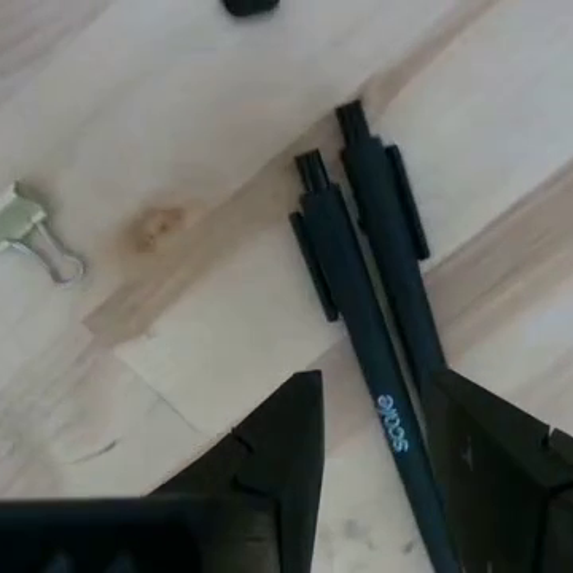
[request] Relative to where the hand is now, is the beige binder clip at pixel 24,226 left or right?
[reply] The answer is left.
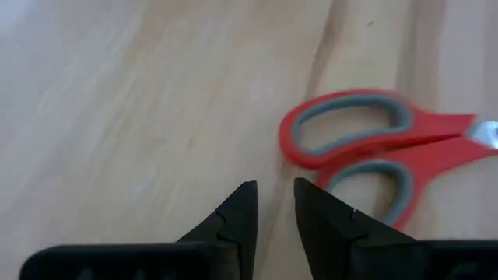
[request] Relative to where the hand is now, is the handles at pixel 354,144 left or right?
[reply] The answer is right.
